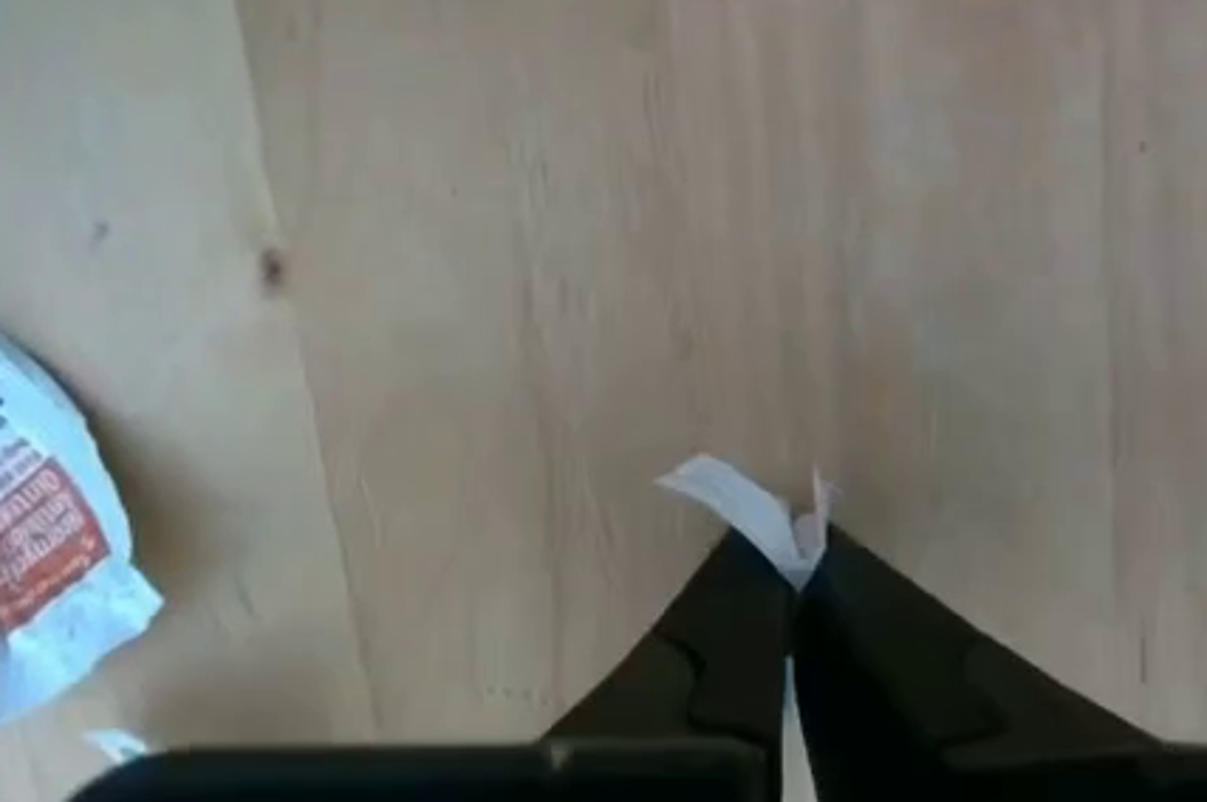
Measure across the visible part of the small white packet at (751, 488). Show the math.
Real size ~ 1.5 cm
Opposite edges: (708, 456), (823, 543)
Size in the image = sqrt((823 - 708)**2 + (543 - 456)**2) = 144 px
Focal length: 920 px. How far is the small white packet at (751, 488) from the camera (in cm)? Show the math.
Depth = focal length * real size / size in the image = 920 * 1.5 / 144 = 9.6 cm
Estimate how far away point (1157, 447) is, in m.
0.098
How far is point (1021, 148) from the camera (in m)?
0.092
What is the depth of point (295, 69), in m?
0.091
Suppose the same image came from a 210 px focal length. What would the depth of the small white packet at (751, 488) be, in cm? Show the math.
Depth = focal length * real size / size in the image = 210 * 1.5 / 144 = 2.2 cm
